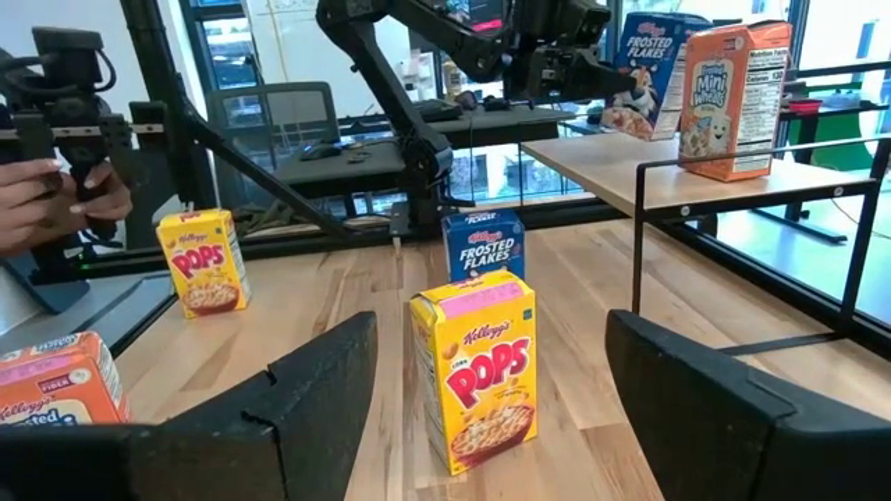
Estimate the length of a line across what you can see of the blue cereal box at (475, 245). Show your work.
Physical size: about 7.4 cm
Opposite edges: (446, 247), (522, 243)
Size in pixels = sqrt((522 - 446)^2 + (247 - 243)^2) = 76 px
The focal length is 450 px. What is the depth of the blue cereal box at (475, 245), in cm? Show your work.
Distance from the camera = focal length * physical size / size in pixels = 450 * 7.4 / 76 = 43.8 cm
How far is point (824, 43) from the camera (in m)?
3.63
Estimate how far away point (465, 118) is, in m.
1.24
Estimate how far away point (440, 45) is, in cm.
64.7
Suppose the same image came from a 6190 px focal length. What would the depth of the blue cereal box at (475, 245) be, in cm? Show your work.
Distance from the camera = focal length * physical size / size in pixels = 6190 * 7.4 / 76 = 602.7 cm
